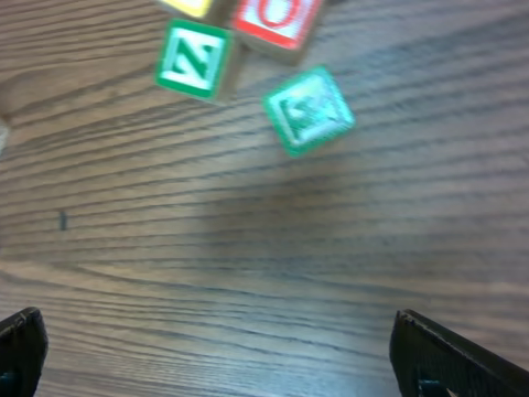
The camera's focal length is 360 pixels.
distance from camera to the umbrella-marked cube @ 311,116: 14.3 cm
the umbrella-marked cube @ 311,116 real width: 2.8 cm
